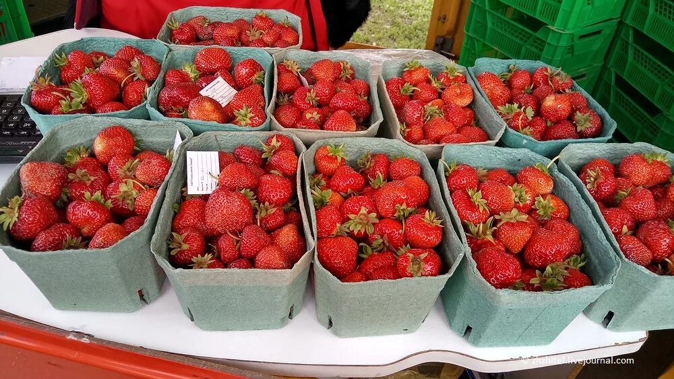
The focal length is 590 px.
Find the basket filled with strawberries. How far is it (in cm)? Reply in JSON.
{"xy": [519, 247], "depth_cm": 53.5}
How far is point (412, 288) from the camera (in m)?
0.483
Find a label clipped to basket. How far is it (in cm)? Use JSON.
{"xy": [202, 172], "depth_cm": 56.3}
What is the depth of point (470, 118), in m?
0.695
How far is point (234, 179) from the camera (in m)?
0.548
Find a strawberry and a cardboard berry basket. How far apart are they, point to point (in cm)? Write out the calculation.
Strawberry: pixel (57, 239), depth: about 49.4 cm
Cardboard berry basket: pixel (514, 305), depth: about 47.8 cm
Gap across the image: about 38.3 cm
Depth gap = 49.4 - 47.8 = 1.6 cm
Straight-line distance = sqrt(gap across the image^2 + depth gap^2) = sqrt(38.3^2 + 1.6^2) = 38.3 cm
